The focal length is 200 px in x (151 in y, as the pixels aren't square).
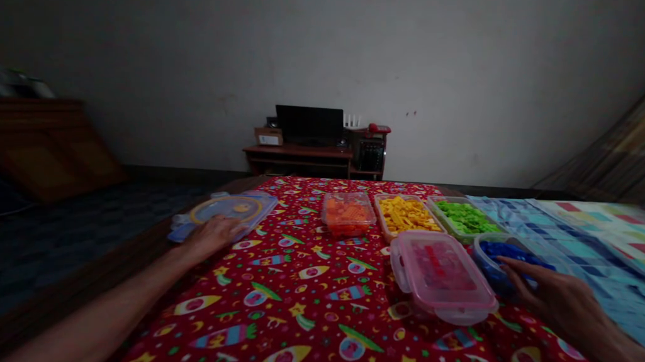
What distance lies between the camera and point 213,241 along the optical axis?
1.239ft

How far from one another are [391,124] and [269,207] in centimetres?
152.0

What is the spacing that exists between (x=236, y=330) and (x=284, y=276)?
10.5cm

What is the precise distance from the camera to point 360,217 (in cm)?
46.6

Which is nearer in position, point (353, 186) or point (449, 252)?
point (449, 252)

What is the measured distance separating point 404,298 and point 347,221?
0.226 meters

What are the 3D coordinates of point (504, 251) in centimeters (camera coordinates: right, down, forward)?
(35.2, 18.0, 30.4)

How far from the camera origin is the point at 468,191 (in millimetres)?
1891

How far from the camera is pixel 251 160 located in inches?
63.80

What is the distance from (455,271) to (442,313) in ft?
0.284

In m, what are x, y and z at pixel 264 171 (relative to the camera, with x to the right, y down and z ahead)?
(-0.461, -0.099, 1.824)

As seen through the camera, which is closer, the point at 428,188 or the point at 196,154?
the point at 428,188

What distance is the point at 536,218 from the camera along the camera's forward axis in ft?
3.031

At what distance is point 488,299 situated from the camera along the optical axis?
0.716 ft

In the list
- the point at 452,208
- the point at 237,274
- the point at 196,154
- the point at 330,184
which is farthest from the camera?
the point at 196,154

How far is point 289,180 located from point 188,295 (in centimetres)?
55.2

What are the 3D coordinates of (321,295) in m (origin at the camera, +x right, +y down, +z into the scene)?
(-0.003, 0.251, 0.311)

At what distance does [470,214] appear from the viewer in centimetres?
47.4

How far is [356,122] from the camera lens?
171.3cm

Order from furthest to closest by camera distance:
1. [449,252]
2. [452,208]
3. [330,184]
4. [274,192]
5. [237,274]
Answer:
[330,184] > [274,192] > [452,208] > [237,274] > [449,252]

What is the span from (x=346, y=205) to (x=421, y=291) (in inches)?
12.25

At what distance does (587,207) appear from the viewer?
100.4 centimetres
